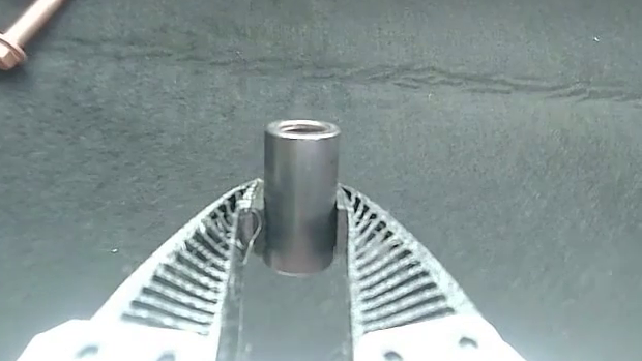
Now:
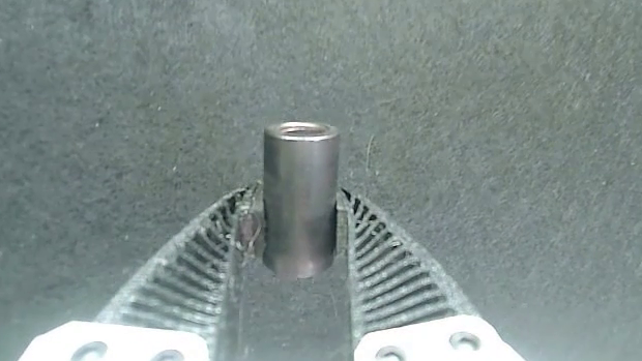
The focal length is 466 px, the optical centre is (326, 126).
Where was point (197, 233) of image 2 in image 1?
on the gripper
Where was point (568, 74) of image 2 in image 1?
[524, 192]
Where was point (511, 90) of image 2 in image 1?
[481, 196]
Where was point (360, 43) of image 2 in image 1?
[386, 151]
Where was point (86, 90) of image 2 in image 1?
[225, 156]
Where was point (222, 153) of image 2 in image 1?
hidden
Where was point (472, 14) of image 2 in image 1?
[461, 143]
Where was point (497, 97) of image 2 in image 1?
[472, 199]
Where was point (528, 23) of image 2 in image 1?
[499, 153]
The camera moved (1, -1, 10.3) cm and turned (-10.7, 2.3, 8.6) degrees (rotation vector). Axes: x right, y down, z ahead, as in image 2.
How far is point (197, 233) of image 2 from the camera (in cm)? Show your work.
Same point in image 1: it moves with the camera, so can't triangulate
Depth by eye ~ 10.6 cm
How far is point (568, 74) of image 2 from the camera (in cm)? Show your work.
Same point in image 1: (524, 192)
Lens distortion: small
With the camera's turn undone = (524, 192) rotated by (10.7, -2.3, -8.6) degrees = (503, 76)
Disparity in x = 503 - 568 = -65 px
Pixels from centre = 503 - 326 = 177 px
Depth = (focal length * move right - pixels from centre * move ahead) / disparity = (466 * 1 - 177 * 10.3) / (-65) = (466 - 1823.1) / (-65) = -1357.1 / (-65) = 20.9 cm
